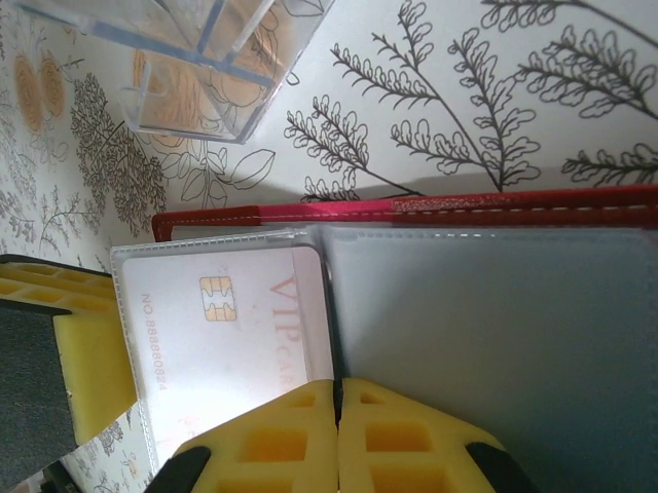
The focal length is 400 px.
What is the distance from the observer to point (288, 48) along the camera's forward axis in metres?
0.09

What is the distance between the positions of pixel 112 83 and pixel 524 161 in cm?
15.1

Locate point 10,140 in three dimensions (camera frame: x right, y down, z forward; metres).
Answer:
(-0.211, -0.070, 0.261)

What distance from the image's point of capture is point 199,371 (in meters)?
0.10

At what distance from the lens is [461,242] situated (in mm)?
69

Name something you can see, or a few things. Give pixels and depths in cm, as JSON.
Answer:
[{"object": "pale card", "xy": [221, 329], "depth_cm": 9.9}]

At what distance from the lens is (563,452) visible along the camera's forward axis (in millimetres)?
65

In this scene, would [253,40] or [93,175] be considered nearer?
[253,40]

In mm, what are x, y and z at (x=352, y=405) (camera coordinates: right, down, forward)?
(4, 30, 76)

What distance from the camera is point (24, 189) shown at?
26.4 centimetres

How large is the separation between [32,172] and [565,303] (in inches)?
11.43

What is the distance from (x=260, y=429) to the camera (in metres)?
0.07

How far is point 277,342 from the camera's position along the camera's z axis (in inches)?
3.71

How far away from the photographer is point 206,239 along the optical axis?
0.10 m

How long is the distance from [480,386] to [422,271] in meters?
0.02

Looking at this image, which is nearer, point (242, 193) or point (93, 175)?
point (242, 193)

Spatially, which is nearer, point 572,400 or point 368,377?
point 572,400

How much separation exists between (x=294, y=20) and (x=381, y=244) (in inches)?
2.11
